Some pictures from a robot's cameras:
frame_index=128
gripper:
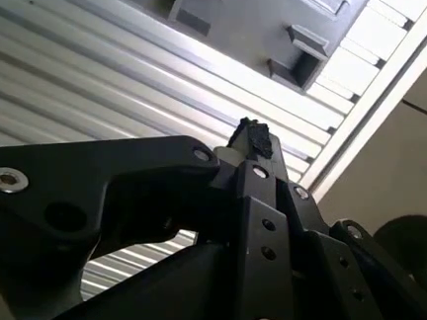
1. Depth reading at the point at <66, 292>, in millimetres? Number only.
71
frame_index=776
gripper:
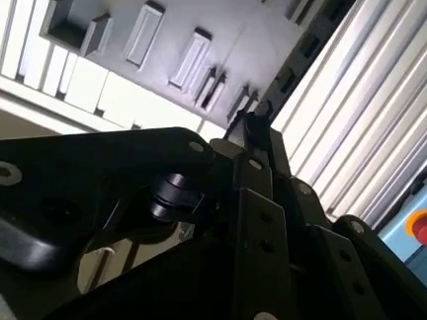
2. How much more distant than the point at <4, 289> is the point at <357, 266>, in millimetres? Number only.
23
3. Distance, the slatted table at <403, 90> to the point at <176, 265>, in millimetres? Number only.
367
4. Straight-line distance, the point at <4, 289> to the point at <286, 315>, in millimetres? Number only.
46
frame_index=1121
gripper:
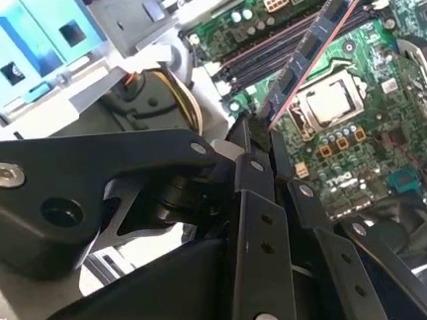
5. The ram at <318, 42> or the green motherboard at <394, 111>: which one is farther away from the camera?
green motherboard
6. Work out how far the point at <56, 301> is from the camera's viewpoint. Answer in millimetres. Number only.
67
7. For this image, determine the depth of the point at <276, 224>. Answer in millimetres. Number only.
91
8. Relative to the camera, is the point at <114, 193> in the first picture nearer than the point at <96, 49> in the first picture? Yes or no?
Yes.
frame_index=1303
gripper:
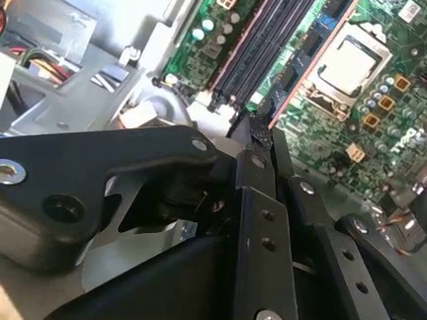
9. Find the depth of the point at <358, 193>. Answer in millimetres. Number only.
354
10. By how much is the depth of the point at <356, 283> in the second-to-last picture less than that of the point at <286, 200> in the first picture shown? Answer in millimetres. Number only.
36
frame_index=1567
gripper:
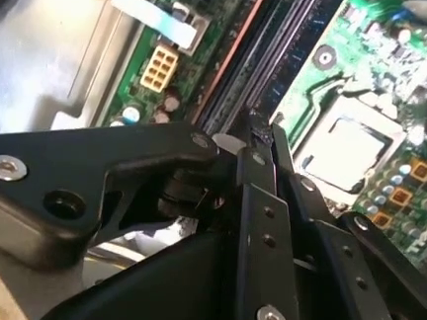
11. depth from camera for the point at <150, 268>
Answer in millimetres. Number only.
74
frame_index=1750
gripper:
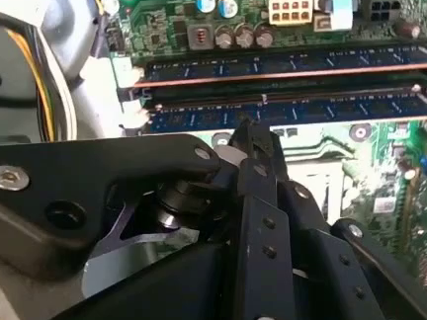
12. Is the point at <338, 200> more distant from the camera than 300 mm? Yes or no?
No.
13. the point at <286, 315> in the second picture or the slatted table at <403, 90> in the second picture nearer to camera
point at <286, 315> in the second picture
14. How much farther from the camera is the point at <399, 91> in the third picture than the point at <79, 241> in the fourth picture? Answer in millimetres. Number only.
288
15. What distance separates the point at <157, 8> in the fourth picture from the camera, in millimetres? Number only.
301
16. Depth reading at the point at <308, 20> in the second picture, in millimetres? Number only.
328
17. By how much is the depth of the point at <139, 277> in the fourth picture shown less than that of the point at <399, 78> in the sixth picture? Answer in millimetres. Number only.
114
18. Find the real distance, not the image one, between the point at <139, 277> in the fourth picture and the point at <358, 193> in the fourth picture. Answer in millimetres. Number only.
321
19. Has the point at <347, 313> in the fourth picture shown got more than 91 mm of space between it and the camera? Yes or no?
No.
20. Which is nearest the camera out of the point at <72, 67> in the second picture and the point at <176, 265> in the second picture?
point at <176, 265> in the second picture
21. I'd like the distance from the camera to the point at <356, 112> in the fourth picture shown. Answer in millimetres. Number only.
314
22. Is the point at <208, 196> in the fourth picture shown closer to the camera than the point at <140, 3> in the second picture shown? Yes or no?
Yes.
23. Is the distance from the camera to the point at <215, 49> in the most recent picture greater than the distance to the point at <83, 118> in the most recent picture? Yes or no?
No.
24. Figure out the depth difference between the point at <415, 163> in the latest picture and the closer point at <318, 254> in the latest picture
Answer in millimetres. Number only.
122
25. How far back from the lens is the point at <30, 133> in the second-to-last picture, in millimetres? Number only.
86
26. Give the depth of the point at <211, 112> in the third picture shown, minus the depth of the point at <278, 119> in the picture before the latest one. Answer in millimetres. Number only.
197
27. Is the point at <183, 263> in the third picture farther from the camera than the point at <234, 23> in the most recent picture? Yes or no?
No.
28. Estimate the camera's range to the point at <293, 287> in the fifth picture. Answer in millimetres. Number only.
74
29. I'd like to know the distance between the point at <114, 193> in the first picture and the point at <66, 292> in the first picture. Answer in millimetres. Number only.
23
